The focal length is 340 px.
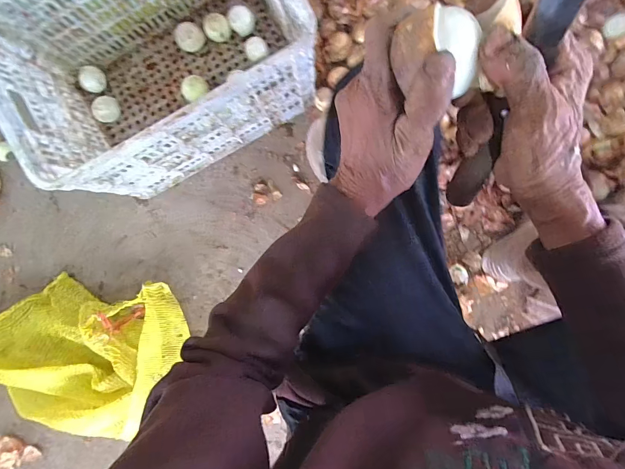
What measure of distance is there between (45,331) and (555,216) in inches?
39.31

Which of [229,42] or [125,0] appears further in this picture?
[229,42]

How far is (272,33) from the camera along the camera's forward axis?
0.784m

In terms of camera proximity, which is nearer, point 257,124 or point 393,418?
point 393,418

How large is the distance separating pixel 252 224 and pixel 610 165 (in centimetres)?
78.7

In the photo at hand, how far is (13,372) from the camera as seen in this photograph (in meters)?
0.773

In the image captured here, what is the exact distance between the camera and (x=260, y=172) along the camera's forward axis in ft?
2.621

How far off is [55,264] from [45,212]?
0.424 feet

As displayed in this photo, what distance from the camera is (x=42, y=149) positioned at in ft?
1.873

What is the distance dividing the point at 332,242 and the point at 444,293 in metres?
0.173

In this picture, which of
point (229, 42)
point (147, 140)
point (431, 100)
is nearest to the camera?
point (431, 100)

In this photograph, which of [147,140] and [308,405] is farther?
[147,140]

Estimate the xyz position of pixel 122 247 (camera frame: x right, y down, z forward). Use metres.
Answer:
(-0.467, 0.031, 0.834)

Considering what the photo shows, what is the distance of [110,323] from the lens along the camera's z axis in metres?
0.769

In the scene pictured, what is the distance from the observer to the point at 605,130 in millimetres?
705

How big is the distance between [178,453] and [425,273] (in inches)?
10.57

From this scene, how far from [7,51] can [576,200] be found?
0.863m

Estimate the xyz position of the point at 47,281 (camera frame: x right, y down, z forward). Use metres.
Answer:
(-0.656, 0.116, 0.840)

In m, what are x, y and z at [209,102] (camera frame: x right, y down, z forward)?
(-0.163, -0.210, 0.539)

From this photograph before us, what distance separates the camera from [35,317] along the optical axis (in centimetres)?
79.4

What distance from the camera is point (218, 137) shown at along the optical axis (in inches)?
27.61

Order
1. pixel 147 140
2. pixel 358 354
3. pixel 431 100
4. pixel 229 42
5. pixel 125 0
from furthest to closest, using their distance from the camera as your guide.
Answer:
pixel 229 42
pixel 125 0
pixel 147 140
pixel 358 354
pixel 431 100

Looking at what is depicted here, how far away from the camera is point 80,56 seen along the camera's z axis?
728mm
